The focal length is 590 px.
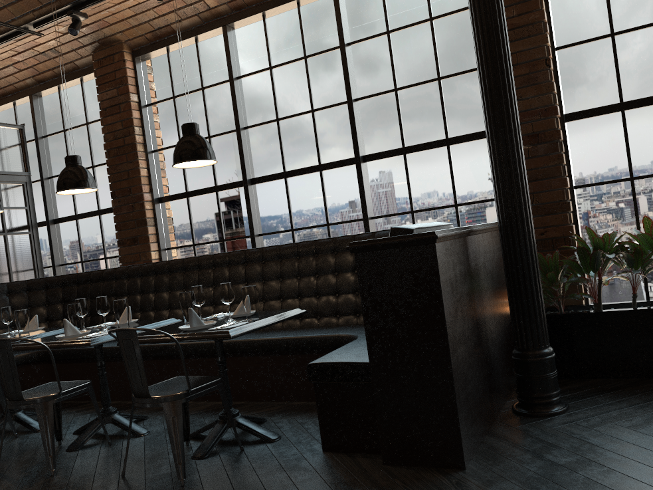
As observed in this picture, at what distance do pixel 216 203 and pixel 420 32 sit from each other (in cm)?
261

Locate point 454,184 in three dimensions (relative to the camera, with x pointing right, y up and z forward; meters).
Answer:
(1.07, 0.51, 4.95)

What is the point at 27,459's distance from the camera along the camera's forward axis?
3960 millimetres

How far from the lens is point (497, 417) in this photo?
350 centimetres

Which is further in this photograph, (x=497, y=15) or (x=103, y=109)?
(x=103, y=109)

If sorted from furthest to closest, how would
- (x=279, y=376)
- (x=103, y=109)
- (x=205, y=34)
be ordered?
(x=103, y=109)
(x=205, y=34)
(x=279, y=376)

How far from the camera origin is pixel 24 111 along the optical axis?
24.1 ft

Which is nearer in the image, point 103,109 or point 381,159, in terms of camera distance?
point 381,159

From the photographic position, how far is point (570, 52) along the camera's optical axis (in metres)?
4.48

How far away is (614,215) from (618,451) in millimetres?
2168

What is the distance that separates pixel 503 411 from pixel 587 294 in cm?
114

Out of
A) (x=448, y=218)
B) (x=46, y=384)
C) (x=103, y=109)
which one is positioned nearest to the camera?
(x=46, y=384)

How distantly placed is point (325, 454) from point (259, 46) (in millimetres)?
4006

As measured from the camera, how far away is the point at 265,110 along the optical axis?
18.9 ft

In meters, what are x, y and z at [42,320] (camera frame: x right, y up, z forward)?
(-2.99, -0.79, 6.22)

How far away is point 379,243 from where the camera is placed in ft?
9.58

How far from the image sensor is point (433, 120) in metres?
5.00

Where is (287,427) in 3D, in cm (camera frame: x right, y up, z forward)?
(-25, -120, 388)

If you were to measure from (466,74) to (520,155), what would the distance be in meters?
1.63

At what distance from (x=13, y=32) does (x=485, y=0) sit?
14.2ft

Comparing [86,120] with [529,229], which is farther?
[86,120]

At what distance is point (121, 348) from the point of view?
3253 mm

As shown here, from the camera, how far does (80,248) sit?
704 cm
